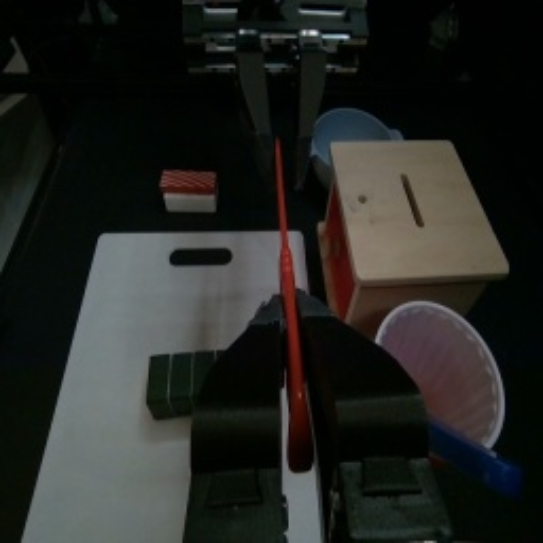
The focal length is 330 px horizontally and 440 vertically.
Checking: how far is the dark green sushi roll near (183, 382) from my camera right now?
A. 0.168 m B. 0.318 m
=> B. 0.318 m
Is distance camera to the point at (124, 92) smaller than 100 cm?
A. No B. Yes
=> B. Yes
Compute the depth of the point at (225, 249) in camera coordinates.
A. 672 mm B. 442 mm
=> B. 442 mm
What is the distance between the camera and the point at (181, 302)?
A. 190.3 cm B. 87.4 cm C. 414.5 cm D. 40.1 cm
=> D. 40.1 cm
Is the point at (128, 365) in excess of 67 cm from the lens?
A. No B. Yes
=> A. No
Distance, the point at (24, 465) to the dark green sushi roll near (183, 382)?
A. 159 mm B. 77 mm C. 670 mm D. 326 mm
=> A. 159 mm
